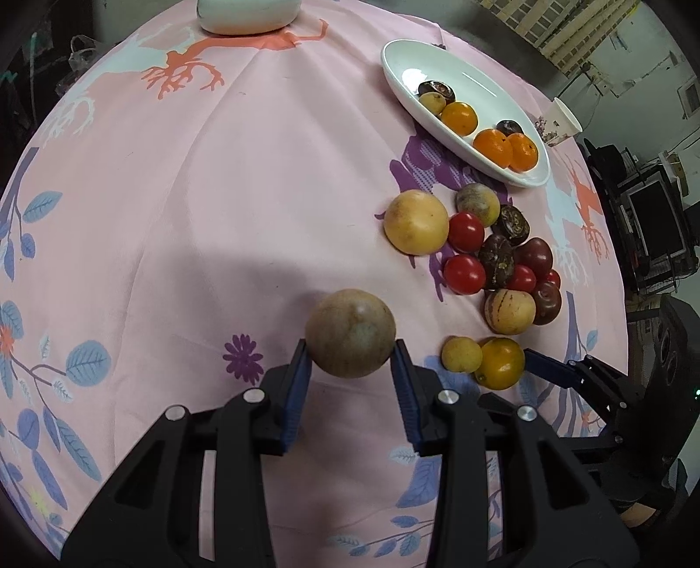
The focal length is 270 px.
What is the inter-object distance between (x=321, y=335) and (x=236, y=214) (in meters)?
0.098

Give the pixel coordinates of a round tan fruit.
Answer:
(350, 333)

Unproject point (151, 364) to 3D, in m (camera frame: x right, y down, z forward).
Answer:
(-0.111, 0.048, 0.115)

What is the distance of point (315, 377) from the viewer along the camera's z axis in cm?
14.5

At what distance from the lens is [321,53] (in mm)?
226

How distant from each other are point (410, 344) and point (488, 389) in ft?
0.275

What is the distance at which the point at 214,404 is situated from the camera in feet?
0.400

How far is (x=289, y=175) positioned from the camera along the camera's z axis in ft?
0.567

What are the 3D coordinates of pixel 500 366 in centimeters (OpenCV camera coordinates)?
(10.1, 5.9, 15.4)

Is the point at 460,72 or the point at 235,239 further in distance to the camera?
the point at 460,72

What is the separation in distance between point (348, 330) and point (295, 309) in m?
0.057

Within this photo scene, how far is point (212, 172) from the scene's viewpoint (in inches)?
6.08

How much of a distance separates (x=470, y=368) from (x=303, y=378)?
0.384 feet

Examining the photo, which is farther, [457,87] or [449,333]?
[457,87]

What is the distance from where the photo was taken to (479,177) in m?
0.240

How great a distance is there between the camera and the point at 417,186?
0.654 feet

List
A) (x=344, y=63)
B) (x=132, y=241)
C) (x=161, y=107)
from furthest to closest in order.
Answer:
(x=344, y=63) > (x=161, y=107) > (x=132, y=241)

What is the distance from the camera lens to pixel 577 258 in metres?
0.274
